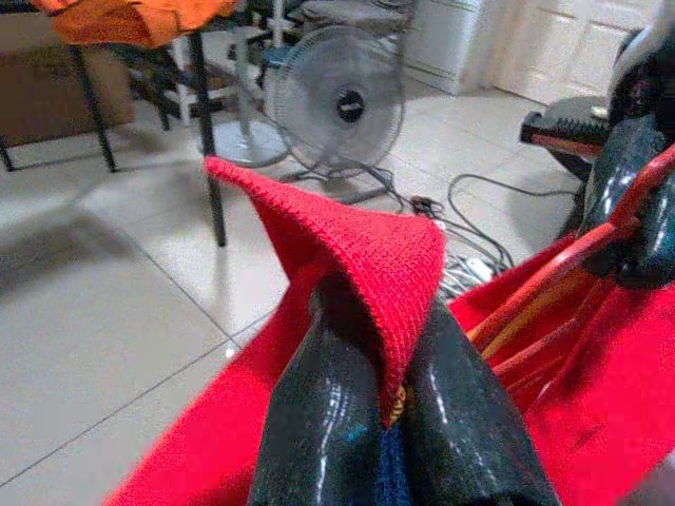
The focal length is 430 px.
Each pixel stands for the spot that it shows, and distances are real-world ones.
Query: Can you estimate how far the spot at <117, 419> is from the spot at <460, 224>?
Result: roughly 1054mm
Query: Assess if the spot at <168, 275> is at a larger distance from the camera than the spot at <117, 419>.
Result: yes
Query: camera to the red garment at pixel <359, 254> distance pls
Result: roughly 63mm
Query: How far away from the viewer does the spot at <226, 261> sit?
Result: roughly 1093mm
